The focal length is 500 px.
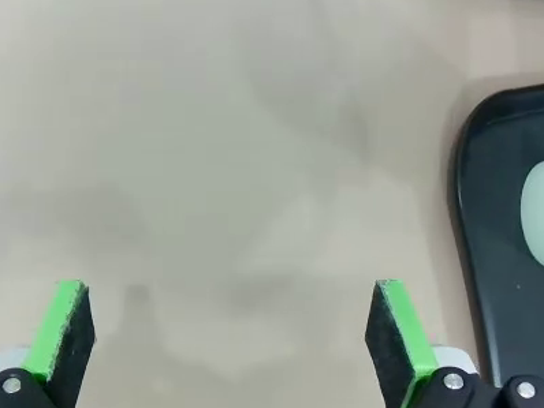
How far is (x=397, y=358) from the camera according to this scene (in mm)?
113

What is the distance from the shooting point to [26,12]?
0.615ft

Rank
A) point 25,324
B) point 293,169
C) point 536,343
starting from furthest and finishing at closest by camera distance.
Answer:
point 536,343, point 293,169, point 25,324

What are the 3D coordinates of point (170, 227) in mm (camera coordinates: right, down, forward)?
(-42, 10, 199)

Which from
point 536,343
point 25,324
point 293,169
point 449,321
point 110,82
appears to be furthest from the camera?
point 536,343

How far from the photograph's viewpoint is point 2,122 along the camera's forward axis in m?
0.180

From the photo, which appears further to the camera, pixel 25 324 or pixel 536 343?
pixel 536 343

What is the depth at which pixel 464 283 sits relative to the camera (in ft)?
0.809

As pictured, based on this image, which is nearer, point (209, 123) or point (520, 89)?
point (209, 123)

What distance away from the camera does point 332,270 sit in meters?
0.221

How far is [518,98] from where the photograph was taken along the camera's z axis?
0.261 metres

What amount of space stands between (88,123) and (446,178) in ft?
0.587

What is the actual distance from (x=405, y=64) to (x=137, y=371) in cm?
20.0

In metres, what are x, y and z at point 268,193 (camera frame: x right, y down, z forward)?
(-0.001, -0.005, 0.215)

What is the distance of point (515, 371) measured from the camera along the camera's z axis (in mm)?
254

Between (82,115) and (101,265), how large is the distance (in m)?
0.063

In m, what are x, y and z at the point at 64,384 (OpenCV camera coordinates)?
(-0.046, 0.042, 0.100)

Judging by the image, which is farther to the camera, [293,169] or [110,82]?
[293,169]

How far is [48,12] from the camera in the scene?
7.52 inches

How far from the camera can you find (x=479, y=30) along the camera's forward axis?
10.84 inches

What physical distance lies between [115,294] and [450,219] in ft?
0.554

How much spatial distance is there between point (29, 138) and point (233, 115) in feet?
0.289

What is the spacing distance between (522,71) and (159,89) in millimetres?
231
